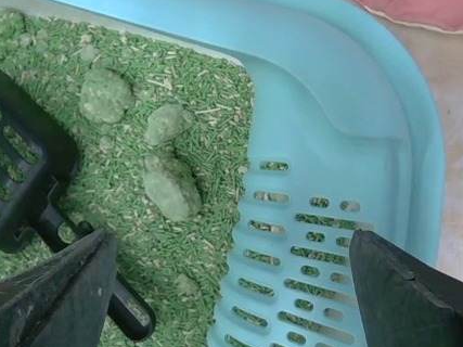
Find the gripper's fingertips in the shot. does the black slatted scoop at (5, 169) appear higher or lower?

The black slatted scoop at (5, 169) is higher in the shot.

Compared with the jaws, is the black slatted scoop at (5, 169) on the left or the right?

It's left for the black slatted scoop at (5, 169).

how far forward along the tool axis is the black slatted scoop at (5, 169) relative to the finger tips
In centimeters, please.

Close to 12.2 centimeters.

